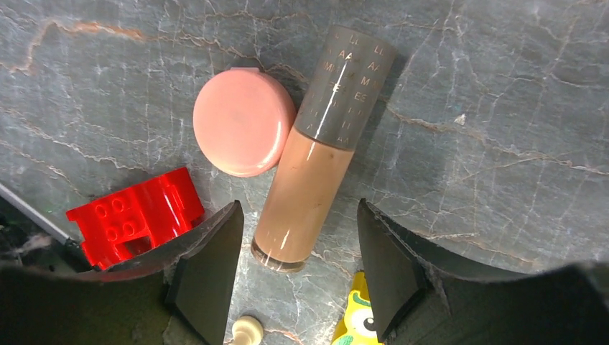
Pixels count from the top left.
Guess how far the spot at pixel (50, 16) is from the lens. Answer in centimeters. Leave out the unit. 20
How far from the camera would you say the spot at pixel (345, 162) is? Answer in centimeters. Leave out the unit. 14
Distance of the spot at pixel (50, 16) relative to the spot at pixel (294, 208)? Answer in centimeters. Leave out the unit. 20
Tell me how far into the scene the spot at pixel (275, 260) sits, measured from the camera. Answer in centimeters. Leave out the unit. 15
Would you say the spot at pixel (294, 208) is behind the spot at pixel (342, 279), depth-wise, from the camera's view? No
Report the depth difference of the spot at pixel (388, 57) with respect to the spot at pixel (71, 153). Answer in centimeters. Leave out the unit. -9
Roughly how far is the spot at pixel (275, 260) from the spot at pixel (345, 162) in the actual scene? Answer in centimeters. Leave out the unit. 6
